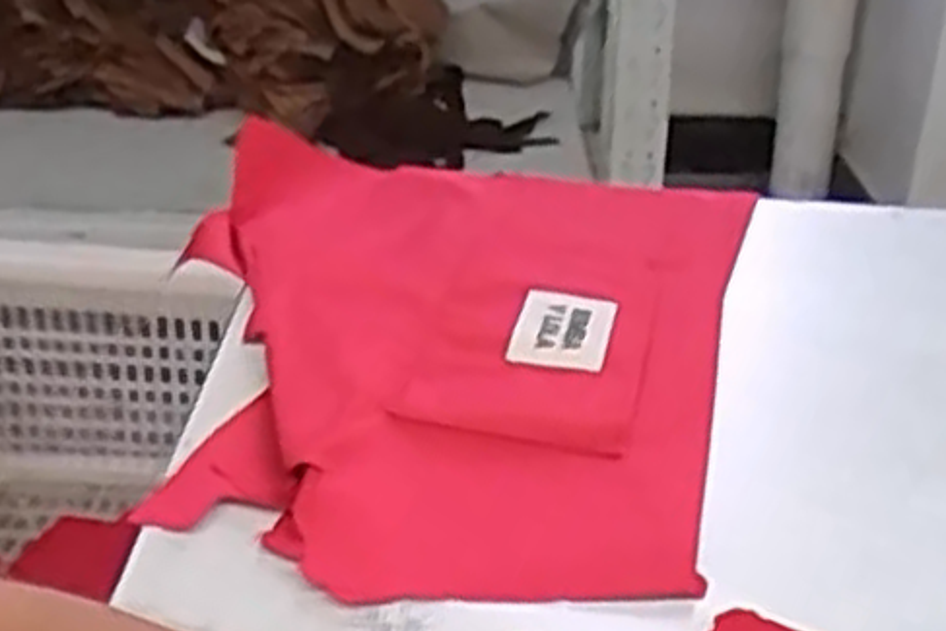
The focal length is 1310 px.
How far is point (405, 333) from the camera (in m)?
0.47
